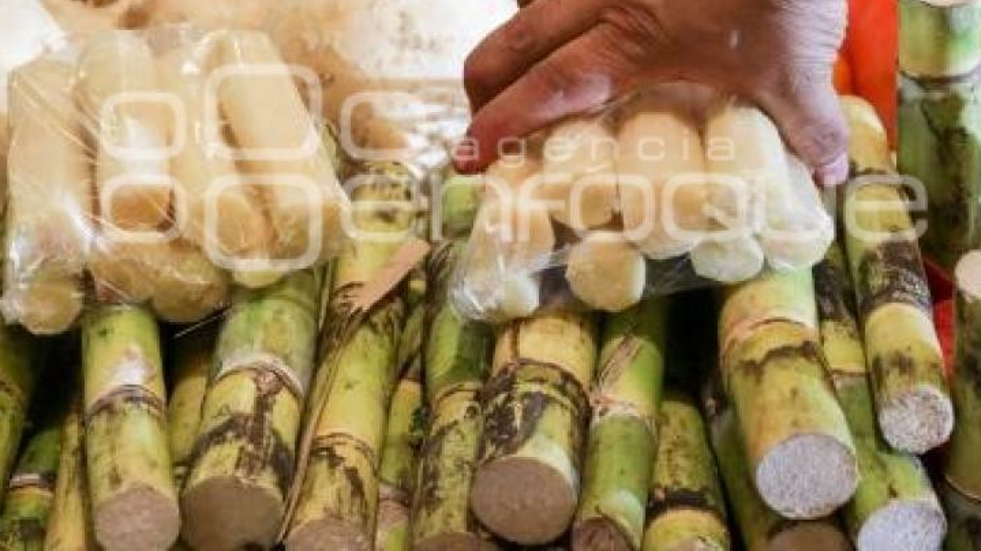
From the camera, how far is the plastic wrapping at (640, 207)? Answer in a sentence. The z-distance from the camera to the plastic wrapping at (640, 207) is 95 centimeters.
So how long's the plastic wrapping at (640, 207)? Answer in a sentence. The longest side of the plastic wrapping at (640, 207) is approximately 13 centimeters.
